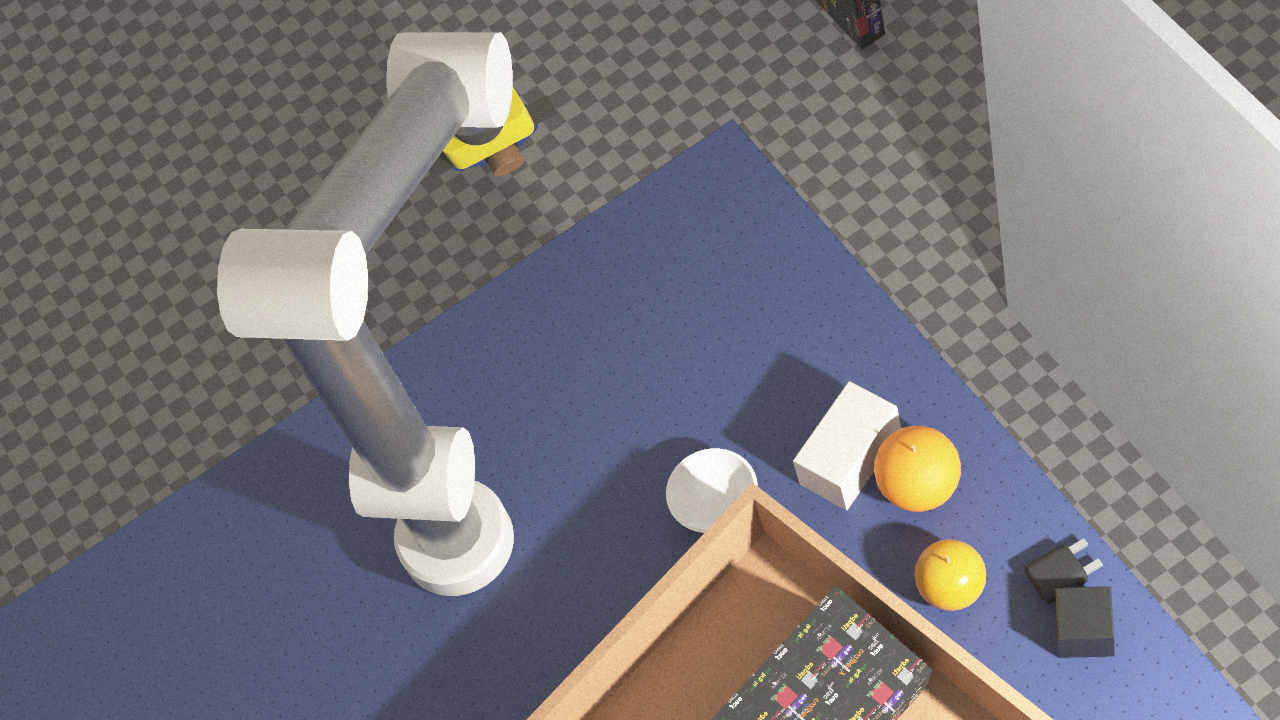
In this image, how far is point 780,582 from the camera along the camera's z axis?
6.560 ft

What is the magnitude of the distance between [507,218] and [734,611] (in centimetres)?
123.1

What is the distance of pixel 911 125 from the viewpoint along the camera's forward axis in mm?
3075

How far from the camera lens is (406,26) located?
3.315m

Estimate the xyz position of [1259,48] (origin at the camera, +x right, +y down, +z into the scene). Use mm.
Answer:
(813, -409, 3029)

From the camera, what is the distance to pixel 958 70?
10.176 feet

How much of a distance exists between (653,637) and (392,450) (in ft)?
0.971

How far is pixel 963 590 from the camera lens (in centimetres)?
192.0

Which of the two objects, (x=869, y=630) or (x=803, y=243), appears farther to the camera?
(x=803, y=243)

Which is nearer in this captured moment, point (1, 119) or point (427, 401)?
point (427, 401)

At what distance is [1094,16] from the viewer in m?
2.115

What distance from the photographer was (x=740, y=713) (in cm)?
186.5

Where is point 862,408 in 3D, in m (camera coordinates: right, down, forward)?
(0.194, 0.042, 2.009)

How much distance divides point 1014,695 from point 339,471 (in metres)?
0.670

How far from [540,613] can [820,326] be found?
36.8 cm

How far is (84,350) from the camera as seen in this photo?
315.5 cm

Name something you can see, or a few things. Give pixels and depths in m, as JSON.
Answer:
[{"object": "cube", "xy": [1085, 622], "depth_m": 1.887}, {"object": "plug", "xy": [1059, 570], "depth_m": 1.939}]

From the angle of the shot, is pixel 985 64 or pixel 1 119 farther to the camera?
pixel 1 119
